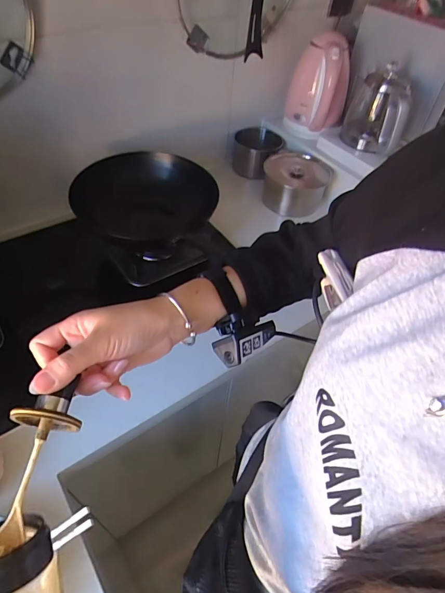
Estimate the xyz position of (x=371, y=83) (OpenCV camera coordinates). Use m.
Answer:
(0.372, -0.530, 0.920)

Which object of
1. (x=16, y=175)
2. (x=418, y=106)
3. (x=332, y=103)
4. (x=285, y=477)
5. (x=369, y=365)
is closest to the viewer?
(x=369, y=365)

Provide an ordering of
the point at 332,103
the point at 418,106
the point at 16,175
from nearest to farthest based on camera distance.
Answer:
1. the point at 16,175
2. the point at 418,106
3. the point at 332,103

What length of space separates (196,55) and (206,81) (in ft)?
0.390

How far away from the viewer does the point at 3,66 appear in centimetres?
64.2

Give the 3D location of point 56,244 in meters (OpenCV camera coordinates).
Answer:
(-0.418, -0.131, 0.934)

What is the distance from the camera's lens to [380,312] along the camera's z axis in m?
0.237

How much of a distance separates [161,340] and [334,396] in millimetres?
159

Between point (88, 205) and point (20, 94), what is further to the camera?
point (88, 205)

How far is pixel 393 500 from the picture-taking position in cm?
19.9

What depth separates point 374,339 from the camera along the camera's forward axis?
0.779 ft

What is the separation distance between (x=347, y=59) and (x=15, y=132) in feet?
2.796

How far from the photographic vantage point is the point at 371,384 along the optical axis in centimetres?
22.8

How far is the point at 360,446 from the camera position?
22.4 cm

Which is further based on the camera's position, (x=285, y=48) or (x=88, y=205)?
(x=285, y=48)

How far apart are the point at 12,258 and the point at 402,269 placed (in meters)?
0.923

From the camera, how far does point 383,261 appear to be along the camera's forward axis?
25.4cm

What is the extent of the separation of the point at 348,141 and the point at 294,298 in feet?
2.499

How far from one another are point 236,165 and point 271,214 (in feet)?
0.679

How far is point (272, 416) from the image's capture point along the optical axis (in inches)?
18.40

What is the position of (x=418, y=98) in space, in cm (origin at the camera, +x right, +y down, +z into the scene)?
(49.6, -50.2, 93.6)

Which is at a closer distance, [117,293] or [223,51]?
[223,51]

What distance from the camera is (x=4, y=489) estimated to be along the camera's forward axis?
0.517 m
